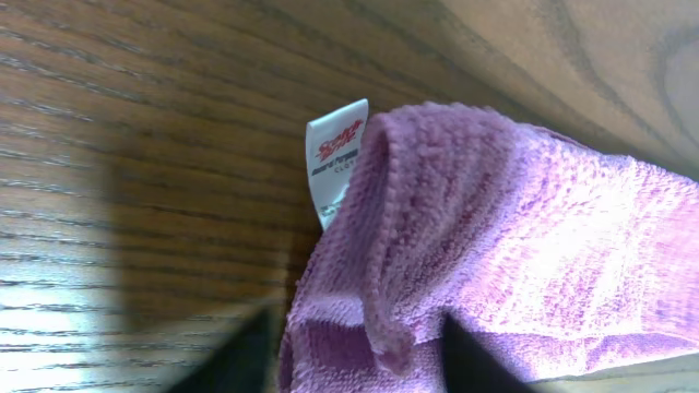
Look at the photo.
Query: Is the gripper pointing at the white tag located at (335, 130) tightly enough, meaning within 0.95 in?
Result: no
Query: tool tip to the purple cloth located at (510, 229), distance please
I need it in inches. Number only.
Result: 2.7
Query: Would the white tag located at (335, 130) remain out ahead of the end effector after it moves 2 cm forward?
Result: yes
